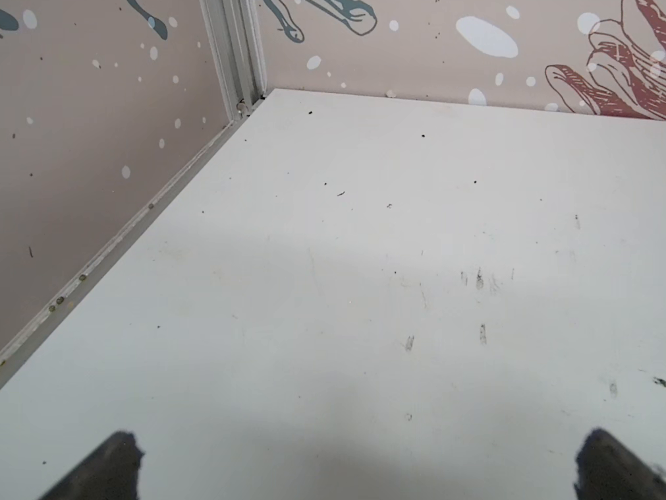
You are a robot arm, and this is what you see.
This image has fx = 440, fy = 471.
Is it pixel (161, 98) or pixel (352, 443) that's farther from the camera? Pixel (161, 98).
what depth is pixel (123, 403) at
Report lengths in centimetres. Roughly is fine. 24 cm.
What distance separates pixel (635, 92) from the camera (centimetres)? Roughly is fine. 40 cm.
